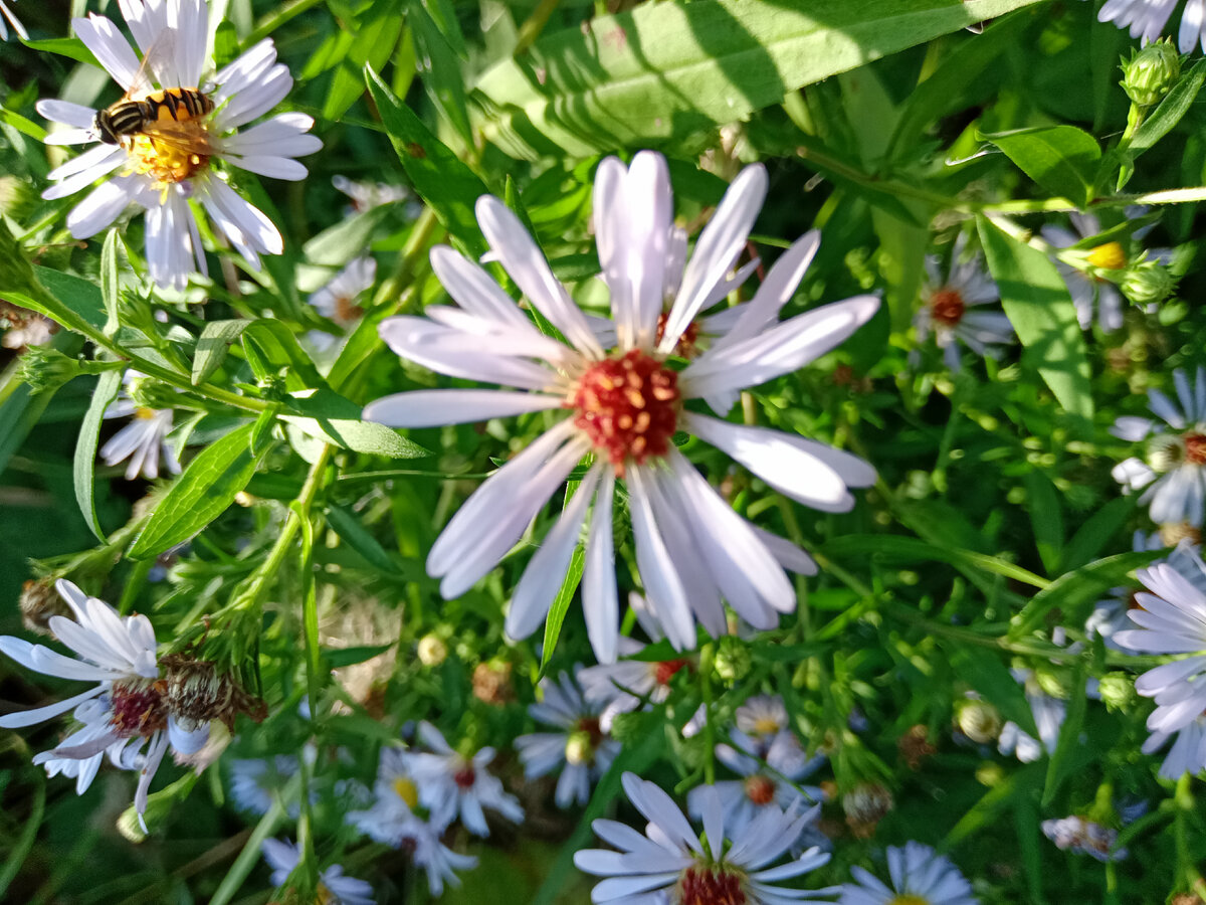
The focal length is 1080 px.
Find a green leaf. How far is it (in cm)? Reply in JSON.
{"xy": [1042, 321], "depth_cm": 8.9}
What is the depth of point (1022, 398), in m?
0.107
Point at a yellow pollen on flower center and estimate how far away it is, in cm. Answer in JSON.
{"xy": [165, 157], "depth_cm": 9.3}
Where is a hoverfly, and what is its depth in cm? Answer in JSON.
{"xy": [157, 111], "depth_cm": 9.0}
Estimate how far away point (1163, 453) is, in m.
0.110
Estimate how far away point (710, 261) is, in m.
0.068
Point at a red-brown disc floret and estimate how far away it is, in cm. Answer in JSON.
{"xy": [627, 408], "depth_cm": 7.4}
